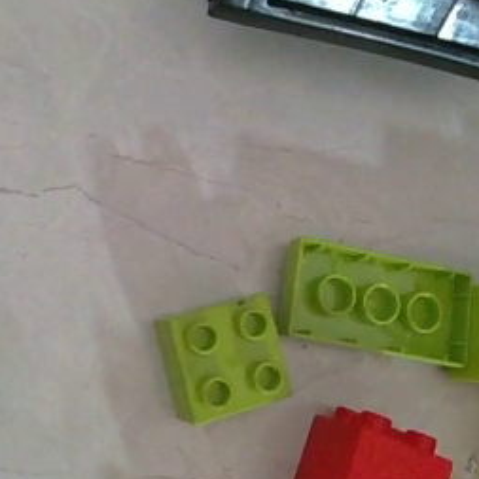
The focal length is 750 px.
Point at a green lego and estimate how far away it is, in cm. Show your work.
Location: (224, 358)
Opposite edges: (166, 375), (281, 345)
Apparent span = √((281 − 166)² + (375 − 345)²) = 119 px
Actual span ≈ 3.5 cm
Depth = focal length × actual span ÷ apparent span = 750 × 3.5 ÷ 119 = 22.1 cm
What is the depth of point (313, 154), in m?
0.257
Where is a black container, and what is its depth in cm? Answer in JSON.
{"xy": [390, 2], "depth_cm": 23.0}
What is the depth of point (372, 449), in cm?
21.0
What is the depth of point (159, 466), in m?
0.225
